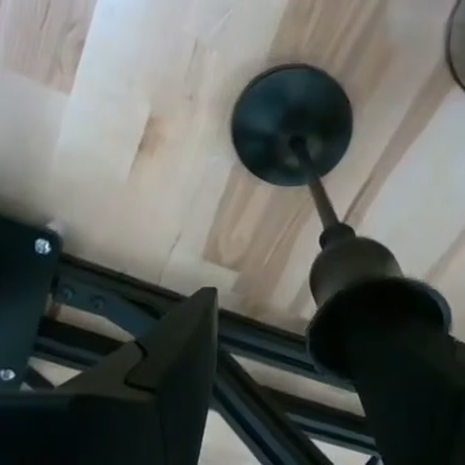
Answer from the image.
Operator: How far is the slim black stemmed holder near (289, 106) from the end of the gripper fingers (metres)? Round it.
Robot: 0.15 metres
